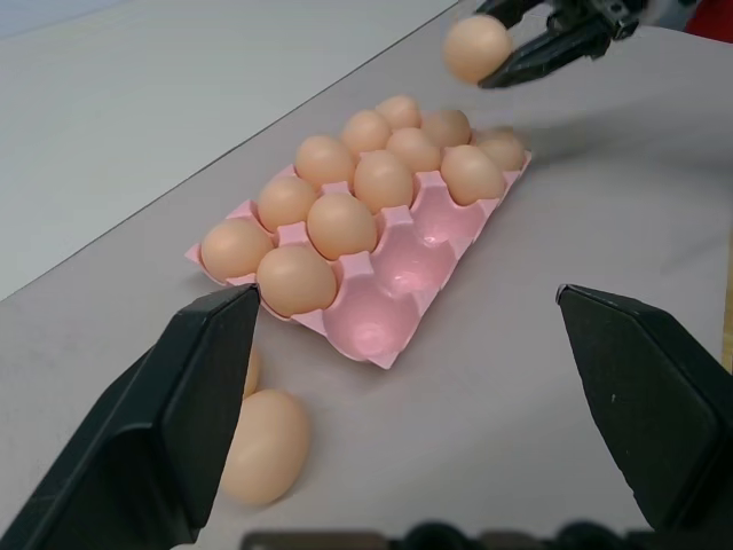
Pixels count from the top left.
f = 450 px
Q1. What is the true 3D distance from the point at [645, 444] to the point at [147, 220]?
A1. 31.2 centimetres.

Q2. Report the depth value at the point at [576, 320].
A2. 9.8 centimetres.

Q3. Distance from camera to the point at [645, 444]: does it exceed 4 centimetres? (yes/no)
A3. Yes.

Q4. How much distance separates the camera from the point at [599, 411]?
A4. 8.8 centimetres.

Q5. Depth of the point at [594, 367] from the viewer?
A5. 9.0 centimetres.

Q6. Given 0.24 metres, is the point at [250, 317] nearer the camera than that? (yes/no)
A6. Yes.

